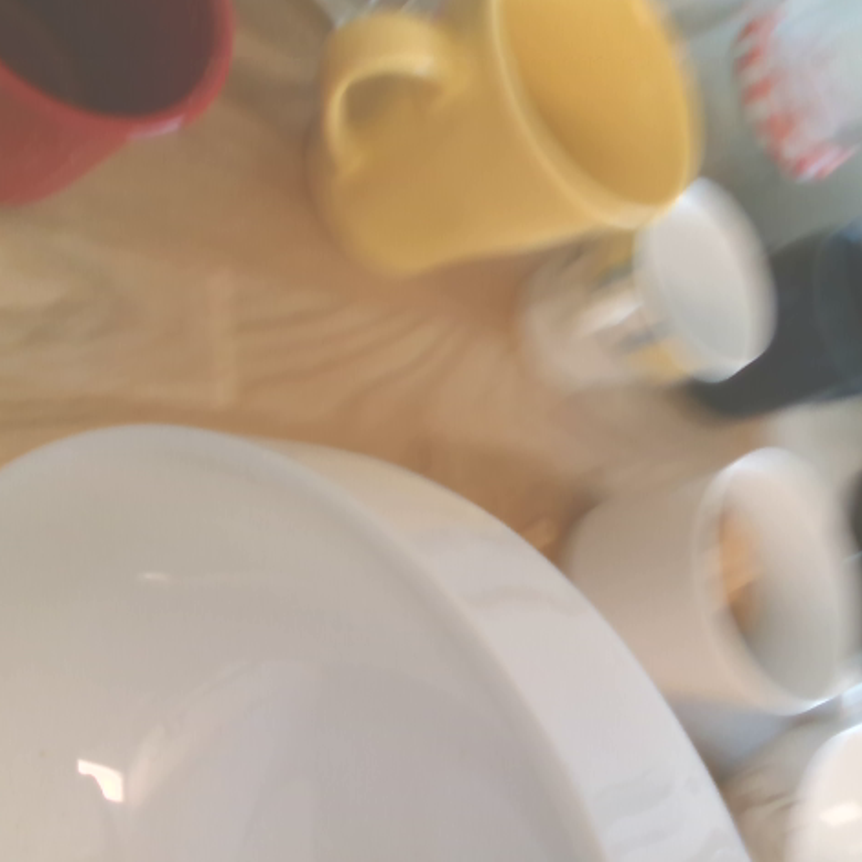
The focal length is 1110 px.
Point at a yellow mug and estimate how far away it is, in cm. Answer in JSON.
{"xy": [522, 121], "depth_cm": 33.6}
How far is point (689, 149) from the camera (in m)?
0.394
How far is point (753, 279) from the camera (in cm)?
46.8
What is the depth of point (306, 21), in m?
0.444
